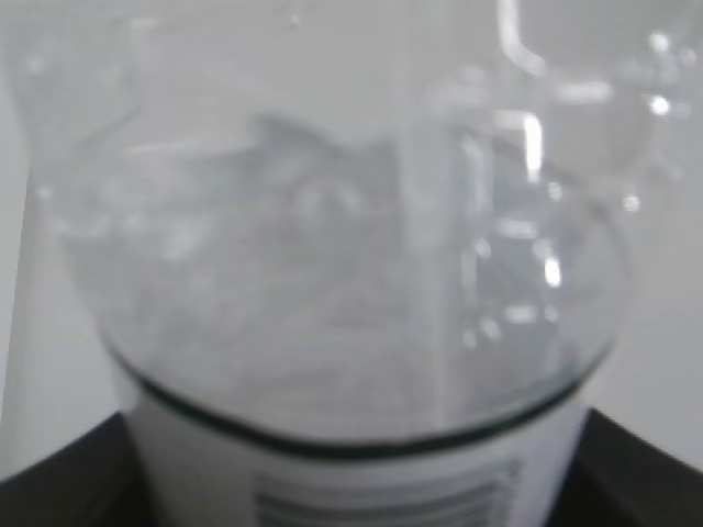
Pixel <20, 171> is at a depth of 0.459 m.
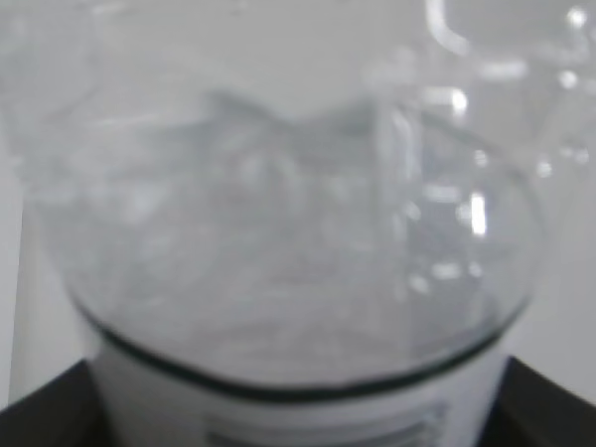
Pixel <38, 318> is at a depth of 0.409 m.
